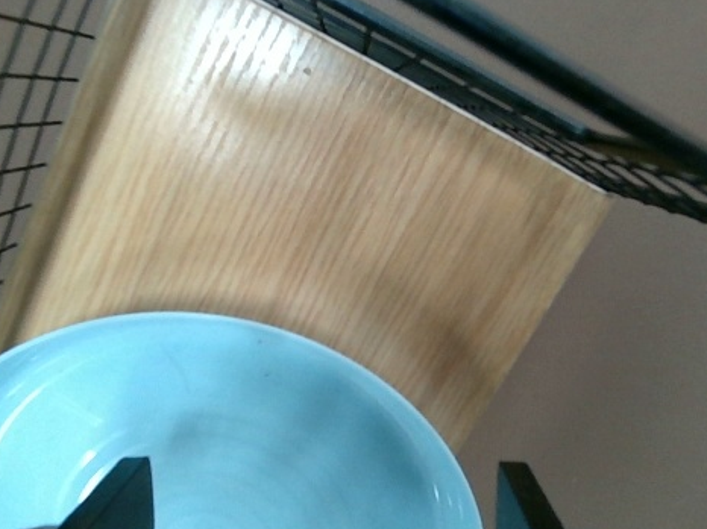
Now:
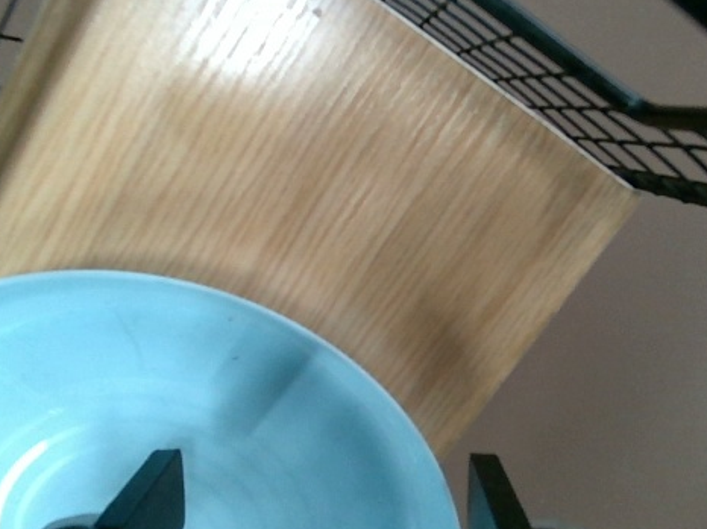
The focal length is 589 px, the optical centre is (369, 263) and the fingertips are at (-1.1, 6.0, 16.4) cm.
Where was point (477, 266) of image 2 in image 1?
[471, 274]
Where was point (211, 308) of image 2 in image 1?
[241, 334]
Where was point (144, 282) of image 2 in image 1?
[181, 319]
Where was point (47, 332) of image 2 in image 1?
[106, 367]
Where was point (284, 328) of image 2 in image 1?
[305, 347]
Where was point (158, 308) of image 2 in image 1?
[196, 338]
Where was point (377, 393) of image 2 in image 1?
[392, 395]
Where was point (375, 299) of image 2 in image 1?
[384, 311]
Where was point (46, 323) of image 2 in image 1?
[103, 360]
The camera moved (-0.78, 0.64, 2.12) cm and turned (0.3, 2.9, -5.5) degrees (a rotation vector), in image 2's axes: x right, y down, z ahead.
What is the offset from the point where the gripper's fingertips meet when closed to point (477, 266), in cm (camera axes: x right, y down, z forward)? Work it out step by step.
Same point in image 1: (471, 274)
Lens distortion: small
With the camera's turn undone = (471, 274) rotated by (-0.3, -2.9, 5.5) degrees = (439, 285)
Parallax in x = 439 - 477 = -38 px
Pixels from centre = 439 - 369 = 70 px
Depth = (focal length · move right - pixels from centre · move ahead) / parallax = (589 · (-0.78) - 70 · 2.12) / (-38) = (-459.42 - 148.4) / (-38) = -607.82 / (-38) = 16.0 cm
Right of the camera = (x - centre x) · depth / focal length = (477 - 369) · 16.0 / 589 = 2.9 cm
Down from the camera = (y - centre y) · depth / focal length = (266 - 263) · 16.0 / 589 = 0.1 cm
Offset = (right, down, depth) - fingertips = (2.9, 0.1, 16.0) - (-1.1, 6.0, 16.4) = (4.0, -5.9, -0.4) cm
Is that point where the fingertips would close? no
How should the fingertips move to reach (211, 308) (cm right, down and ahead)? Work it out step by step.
Same point in image 1: (241, 334)
Lens distortion: small
With the camera's turn undone = (241, 334) rotated by (-0.3, -2.9, 5.5) degrees = (203, 324)
Parallax in y = 324 - 308 = 16 px
Pixels from centre = 324 - 263 = 61 px
Depth = (focal length · move down - pixels from centre · move ahead) / parallax = (589 · 0.64 - 61 · 2.12) / 16 = (376.96 - 129.32) / 16 = 247.64 / 16 = 15.5 cm
Right of the camera = (x - centre x) · depth / focal length = (211 - 369) · 15.5 / 589 = -4.2 cm
Down from the camera = (y - centre y) · depth / focal length = (308 - 263) · 15.5 / 589 = 1.2 cm
Offset = (right, down, depth) - fingertips = (-4.2, 1.2, 15.5) - (-1.1, 6.0, 16.4) = (-3.1, -4.8, -0.9) cm
Is that point where the fingertips would close? no
